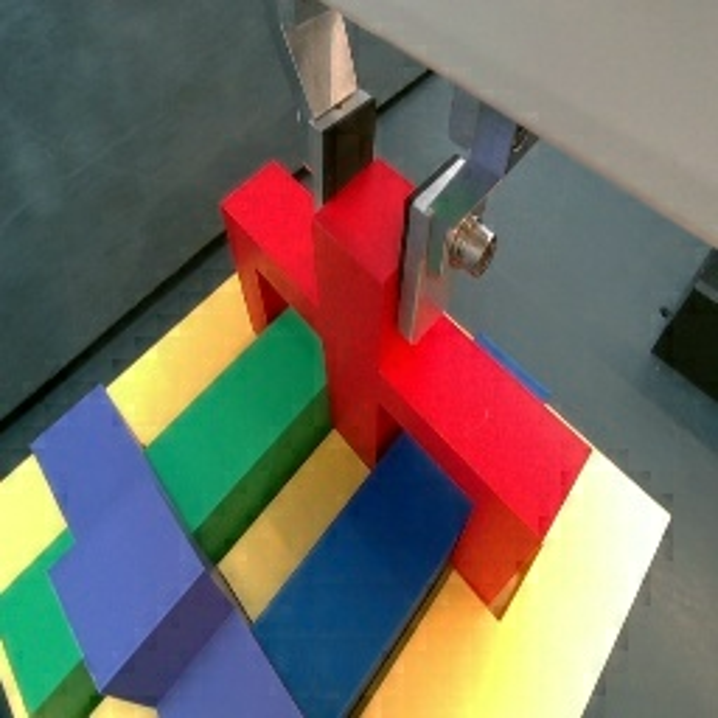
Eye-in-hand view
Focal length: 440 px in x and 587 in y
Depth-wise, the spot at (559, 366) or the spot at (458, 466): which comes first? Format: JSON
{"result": "spot at (458, 466)"}
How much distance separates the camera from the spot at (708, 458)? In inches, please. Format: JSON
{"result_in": 10.1}
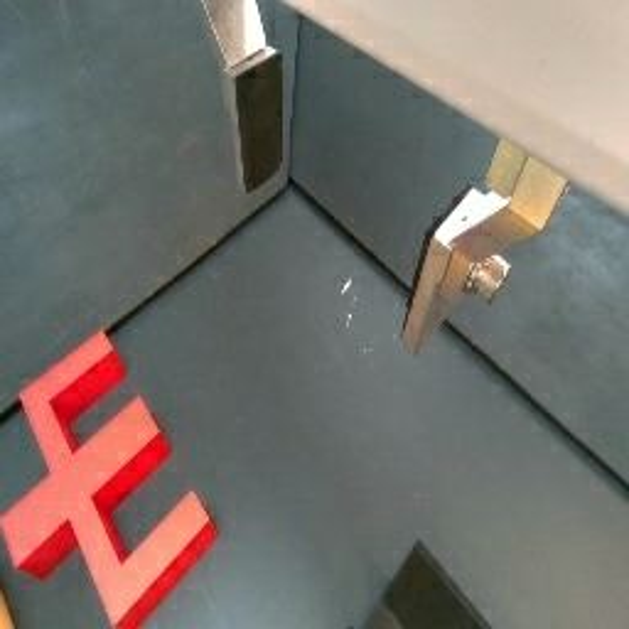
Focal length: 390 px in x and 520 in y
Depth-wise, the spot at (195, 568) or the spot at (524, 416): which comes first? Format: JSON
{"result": "spot at (195, 568)"}
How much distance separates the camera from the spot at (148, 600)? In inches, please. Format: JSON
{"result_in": 9.2}
